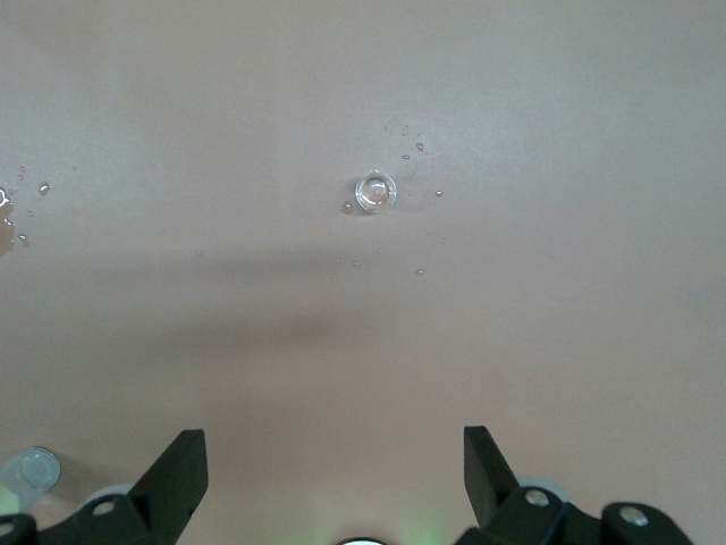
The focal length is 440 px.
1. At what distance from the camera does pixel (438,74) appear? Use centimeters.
The depth is 57.6 cm.
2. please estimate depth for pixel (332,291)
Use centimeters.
I'd say 63.3 cm.
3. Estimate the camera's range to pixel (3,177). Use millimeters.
It's 608 mm away.
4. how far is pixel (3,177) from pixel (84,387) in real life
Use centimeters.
Straight line: 32.3 cm.
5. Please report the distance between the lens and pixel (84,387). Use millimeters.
666 mm or so.
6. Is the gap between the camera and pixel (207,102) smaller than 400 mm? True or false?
false
